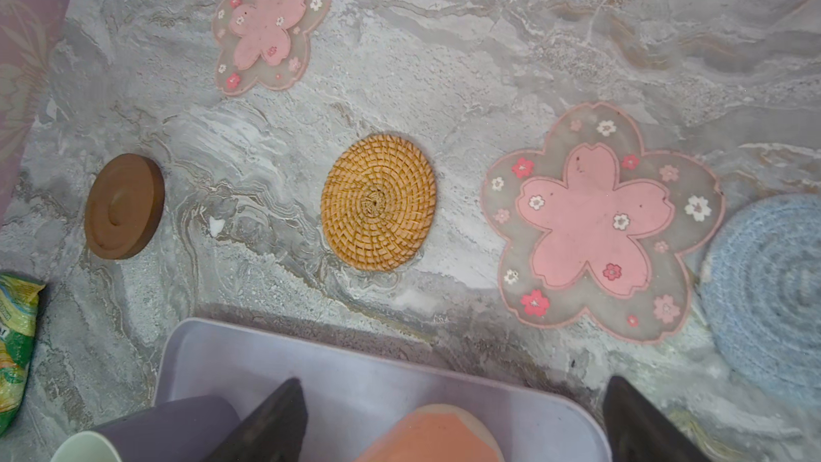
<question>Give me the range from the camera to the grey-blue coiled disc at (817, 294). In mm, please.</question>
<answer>I'd say 194 mm.</answer>
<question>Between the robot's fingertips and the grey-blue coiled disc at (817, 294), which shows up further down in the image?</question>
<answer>In the image, the robot's fingertips appear further down.</answer>
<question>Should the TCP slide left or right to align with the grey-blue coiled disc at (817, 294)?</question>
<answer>It's right for the grey-blue coiled disc at (817, 294).</answer>
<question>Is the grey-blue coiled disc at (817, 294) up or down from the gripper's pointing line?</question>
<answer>You'd move down.</answer>
